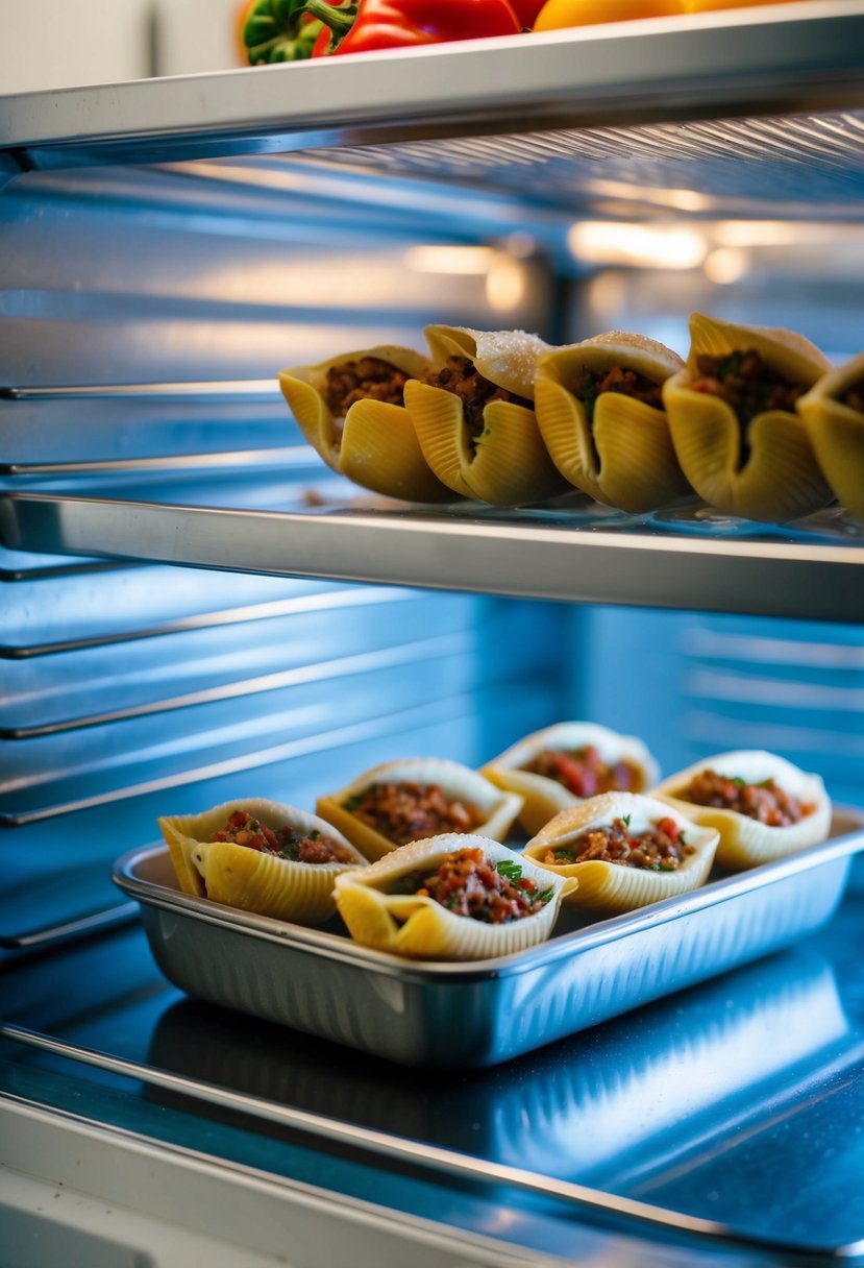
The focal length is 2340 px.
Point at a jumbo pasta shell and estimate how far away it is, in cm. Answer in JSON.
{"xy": [435, 920], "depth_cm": 63.8}
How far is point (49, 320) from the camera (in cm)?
73.3
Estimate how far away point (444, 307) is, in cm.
94.3
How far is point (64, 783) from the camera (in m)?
0.751
